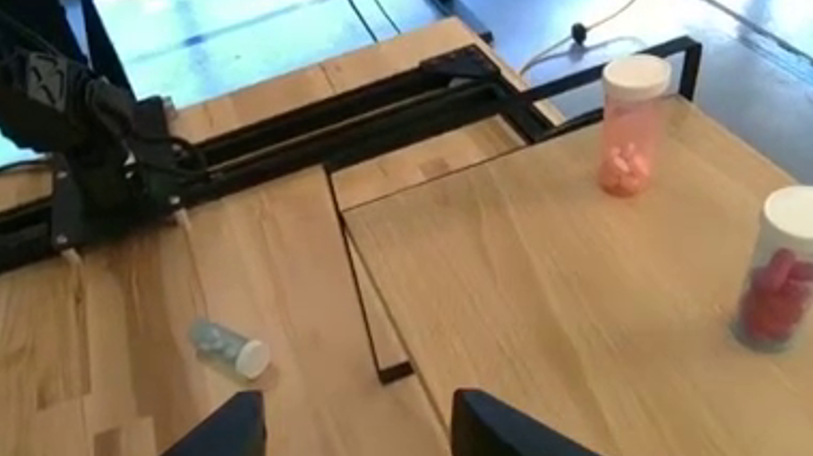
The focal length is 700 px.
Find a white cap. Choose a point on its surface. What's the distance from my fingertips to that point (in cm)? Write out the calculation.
Where the fingertips would meet: at (374, 415), depth: about 10.9 cm
White cap: at (636, 73), depth: about 29.2 cm
Ahead = object depth - fingertip depth = 29.2 - 10.9 = 18.3 cm
Right of the fingertips: about 12.9 cm
Down from the fingertips: about -11.3 cm
Distance = sqrt(ahead^2 + right^2 + down^2) = sqrt(18.3^2 + 12.9^2 + (-11.3)^2) = 25.1 cm
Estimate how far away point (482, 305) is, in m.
0.305
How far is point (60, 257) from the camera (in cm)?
63.5
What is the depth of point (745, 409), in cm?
24.6
